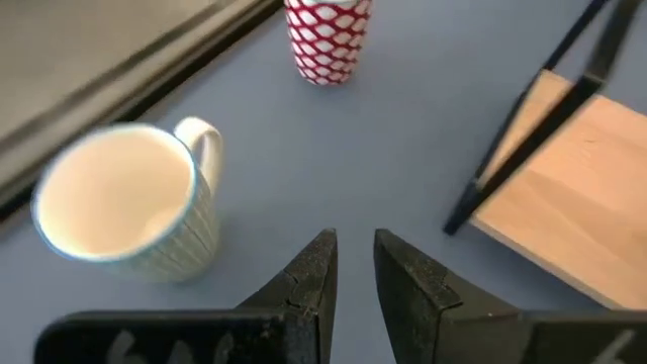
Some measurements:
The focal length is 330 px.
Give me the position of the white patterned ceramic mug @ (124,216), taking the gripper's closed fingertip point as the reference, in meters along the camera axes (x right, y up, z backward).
[-0.156, -0.004, -0.127]
